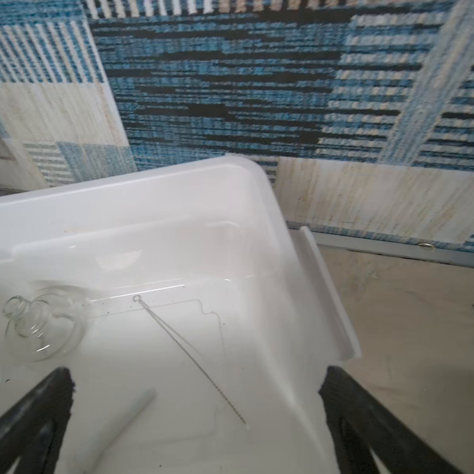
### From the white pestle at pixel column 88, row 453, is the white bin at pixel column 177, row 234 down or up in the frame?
up

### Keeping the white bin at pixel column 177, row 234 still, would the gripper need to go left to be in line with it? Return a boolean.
true

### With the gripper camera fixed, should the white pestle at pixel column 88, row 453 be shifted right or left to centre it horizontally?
right

